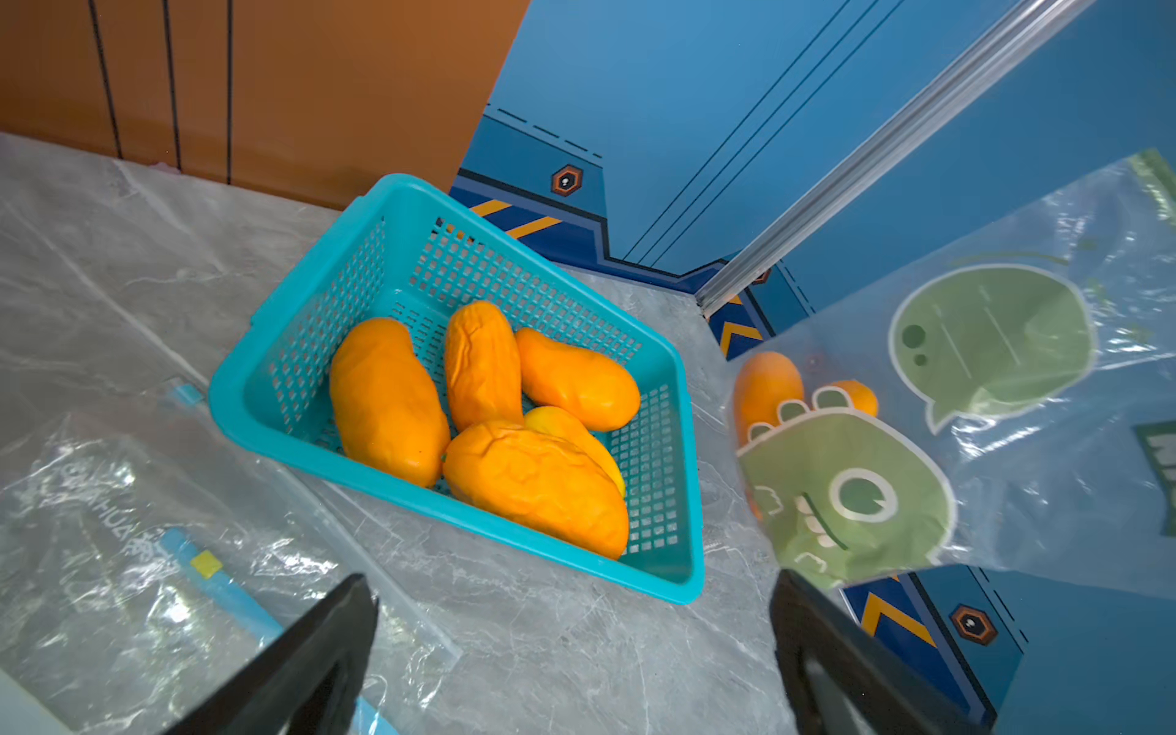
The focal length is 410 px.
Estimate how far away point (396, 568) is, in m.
0.305
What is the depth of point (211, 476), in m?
0.270
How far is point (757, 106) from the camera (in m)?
0.534
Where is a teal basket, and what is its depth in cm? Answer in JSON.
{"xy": [410, 256], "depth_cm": 40.3}
